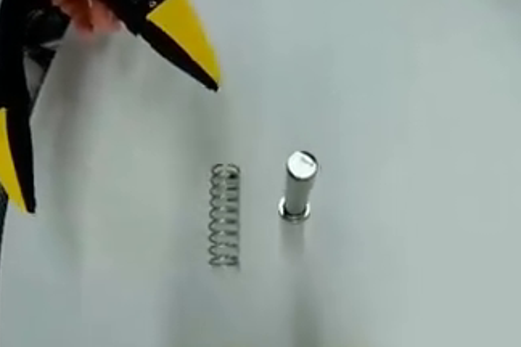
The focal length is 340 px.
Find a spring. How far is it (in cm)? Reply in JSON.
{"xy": [224, 216], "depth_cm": 18.1}
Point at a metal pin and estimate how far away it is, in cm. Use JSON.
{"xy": [303, 166], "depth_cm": 12.7}
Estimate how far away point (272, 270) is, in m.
0.174
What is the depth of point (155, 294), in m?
0.167
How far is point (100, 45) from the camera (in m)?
0.218
